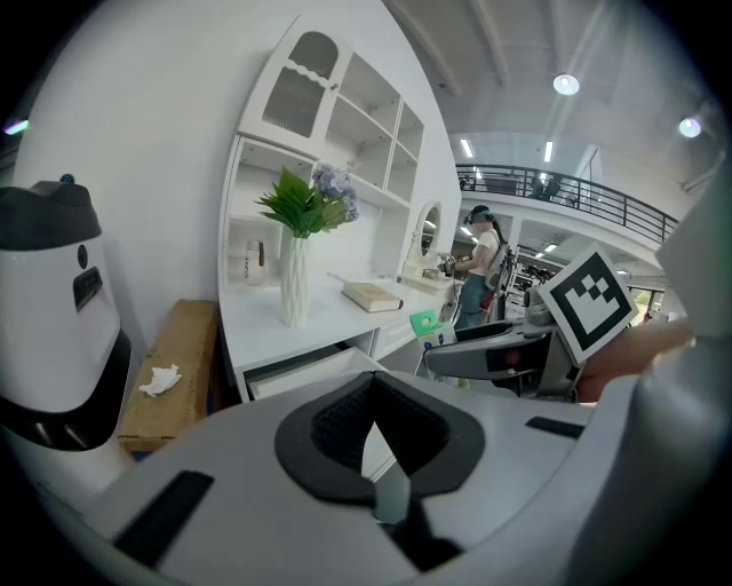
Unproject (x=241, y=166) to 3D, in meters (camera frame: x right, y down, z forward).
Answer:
(-0.515, -0.509, 0.514)

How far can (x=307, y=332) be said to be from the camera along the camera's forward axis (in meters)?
0.388

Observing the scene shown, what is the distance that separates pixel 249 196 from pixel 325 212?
537mm

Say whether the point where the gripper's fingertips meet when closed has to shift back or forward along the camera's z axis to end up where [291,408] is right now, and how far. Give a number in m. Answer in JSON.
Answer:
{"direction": "back", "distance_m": 0.045}

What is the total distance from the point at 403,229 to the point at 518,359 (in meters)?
1.119

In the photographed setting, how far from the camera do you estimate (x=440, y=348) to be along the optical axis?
153 mm

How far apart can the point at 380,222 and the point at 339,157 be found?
1.737 feet

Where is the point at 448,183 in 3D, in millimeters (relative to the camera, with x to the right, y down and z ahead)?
(1067, -1442, 1962)

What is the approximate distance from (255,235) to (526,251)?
5320 mm

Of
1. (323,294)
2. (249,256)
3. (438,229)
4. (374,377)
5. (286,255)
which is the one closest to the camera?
(374,377)

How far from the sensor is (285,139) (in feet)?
1.374

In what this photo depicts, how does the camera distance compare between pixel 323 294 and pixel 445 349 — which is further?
pixel 323 294

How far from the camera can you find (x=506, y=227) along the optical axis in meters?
3.598

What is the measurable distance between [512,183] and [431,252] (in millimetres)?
3842

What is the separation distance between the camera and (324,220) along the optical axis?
35.0 centimetres

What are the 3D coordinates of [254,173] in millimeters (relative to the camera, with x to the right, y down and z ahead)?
(-480, -497, 562)

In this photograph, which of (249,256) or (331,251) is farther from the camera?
(331,251)

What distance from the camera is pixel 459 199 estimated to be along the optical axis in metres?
2.443

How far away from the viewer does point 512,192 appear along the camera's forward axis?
327.2 centimetres

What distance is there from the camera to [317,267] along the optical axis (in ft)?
3.192

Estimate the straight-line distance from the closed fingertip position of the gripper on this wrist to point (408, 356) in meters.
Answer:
1.103

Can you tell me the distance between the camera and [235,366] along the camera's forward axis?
235 mm

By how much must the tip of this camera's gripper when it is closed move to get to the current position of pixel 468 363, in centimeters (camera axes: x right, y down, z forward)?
(7.7, 0.8, 2.0)

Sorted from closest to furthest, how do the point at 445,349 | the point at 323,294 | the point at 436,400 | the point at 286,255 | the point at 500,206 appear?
the point at 436,400, the point at 445,349, the point at 286,255, the point at 323,294, the point at 500,206

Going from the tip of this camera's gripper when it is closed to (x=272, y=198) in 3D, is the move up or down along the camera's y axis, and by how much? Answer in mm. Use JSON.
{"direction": "up", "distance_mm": 239}

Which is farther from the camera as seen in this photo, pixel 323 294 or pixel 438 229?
pixel 438 229

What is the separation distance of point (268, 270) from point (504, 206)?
527.8 cm
